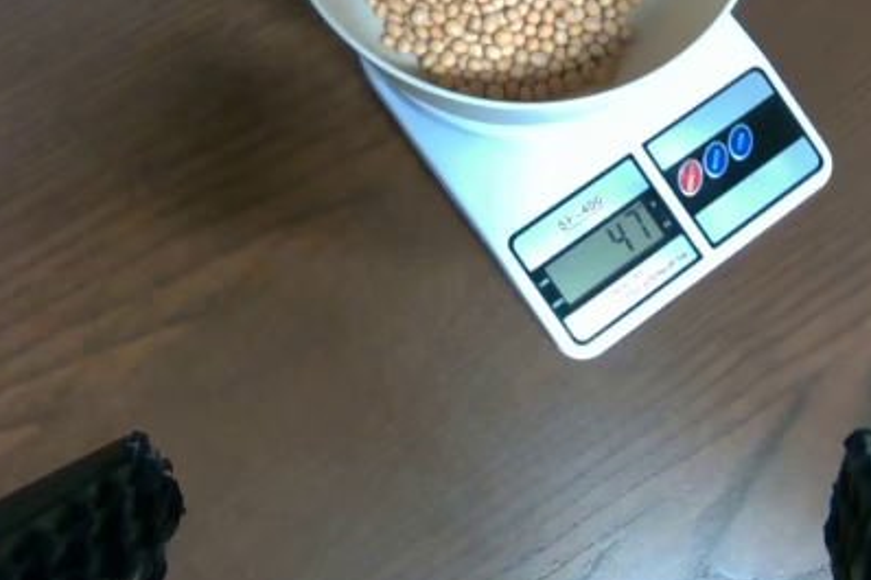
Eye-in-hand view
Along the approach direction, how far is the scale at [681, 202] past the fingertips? 0.215m
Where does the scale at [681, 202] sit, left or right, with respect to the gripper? right
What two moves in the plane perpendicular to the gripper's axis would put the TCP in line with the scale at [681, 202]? right 0.075m, down 0.051m
